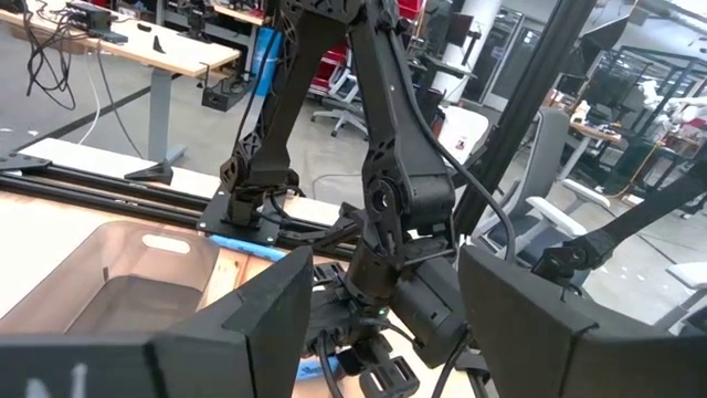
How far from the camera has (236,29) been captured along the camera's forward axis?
373.1cm

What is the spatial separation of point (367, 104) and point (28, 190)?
0.547 metres

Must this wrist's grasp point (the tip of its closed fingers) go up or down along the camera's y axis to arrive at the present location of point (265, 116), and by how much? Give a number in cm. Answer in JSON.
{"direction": "up", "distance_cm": 13.5}

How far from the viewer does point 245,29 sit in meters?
3.750

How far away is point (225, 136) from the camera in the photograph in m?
2.863

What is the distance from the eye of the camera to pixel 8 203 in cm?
50.7

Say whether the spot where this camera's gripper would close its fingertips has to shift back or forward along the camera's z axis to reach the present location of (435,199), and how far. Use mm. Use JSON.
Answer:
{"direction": "forward", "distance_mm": 193}

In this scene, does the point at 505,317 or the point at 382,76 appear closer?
the point at 505,317

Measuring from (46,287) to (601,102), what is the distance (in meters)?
5.627

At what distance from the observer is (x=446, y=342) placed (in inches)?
10.87

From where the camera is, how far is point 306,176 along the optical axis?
2793mm

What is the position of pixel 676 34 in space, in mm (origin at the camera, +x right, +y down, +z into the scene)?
(3702, -1934, 4101)

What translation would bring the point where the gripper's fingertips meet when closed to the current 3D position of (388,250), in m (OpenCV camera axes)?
(0.017, 0.022, 0.193)

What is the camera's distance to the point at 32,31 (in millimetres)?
1470

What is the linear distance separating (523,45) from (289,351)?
513.0 centimetres

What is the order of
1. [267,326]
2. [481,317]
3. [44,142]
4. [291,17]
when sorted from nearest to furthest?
[267,326]
[481,317]
[291,17]
[44,142]

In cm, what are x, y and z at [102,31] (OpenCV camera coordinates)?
(-112.5, -75.5, 156.6)

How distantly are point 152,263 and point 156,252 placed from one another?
0.061 ft

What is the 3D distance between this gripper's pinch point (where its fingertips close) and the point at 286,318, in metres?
0.041

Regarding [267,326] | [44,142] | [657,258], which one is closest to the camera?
[267,326]

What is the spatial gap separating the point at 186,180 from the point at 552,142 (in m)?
1.619

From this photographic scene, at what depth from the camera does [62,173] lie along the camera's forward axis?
575 mm

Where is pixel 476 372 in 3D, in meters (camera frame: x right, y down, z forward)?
(0.170, 0.240, 0.502)

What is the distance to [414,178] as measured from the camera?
11.74 inches

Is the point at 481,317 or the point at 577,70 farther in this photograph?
the point at 577,70

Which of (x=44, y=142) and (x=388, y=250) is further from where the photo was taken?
(x=44, y=142)

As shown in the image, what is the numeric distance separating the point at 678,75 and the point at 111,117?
588.3 cm
